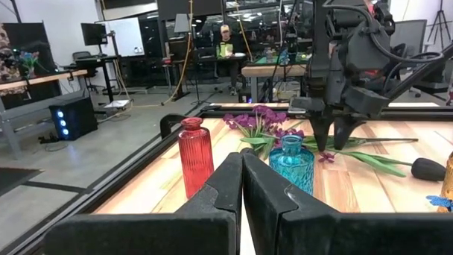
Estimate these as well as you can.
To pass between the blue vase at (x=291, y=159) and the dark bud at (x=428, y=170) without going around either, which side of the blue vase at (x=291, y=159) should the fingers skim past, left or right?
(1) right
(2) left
(1)
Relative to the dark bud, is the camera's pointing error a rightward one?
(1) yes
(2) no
(2)
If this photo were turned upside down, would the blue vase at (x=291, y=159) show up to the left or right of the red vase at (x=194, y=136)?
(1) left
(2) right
(1)
